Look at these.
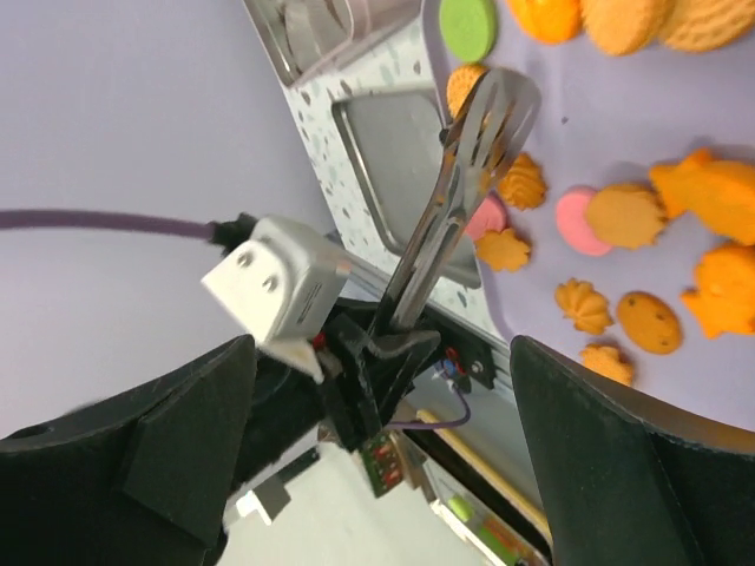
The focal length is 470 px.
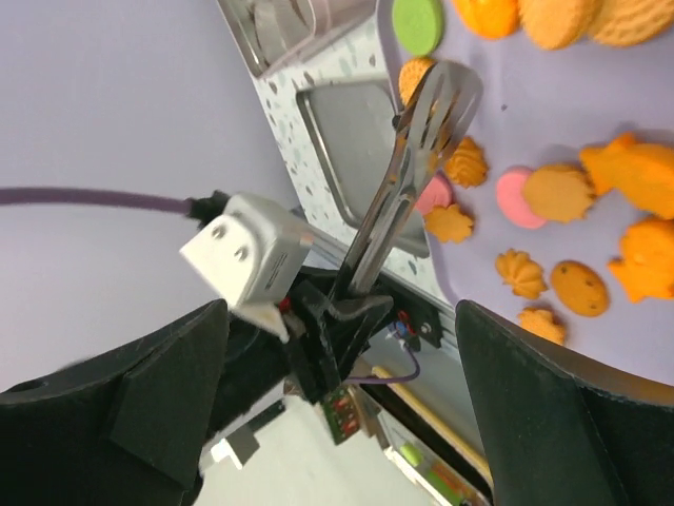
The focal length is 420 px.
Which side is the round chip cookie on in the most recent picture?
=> right
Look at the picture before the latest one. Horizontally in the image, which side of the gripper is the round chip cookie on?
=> right
